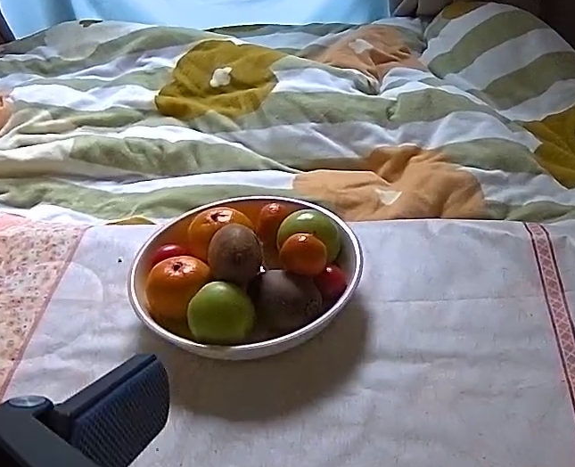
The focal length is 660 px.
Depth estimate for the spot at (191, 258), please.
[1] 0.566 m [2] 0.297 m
[1]
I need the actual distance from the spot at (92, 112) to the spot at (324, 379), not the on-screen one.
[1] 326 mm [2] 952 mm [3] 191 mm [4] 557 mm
[2]
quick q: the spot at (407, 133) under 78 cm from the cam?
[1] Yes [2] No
[2]
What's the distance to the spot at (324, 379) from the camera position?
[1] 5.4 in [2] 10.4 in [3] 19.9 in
[3]
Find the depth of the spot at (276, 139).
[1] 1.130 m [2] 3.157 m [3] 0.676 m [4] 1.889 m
[1]
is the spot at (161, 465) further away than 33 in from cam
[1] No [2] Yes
[1]
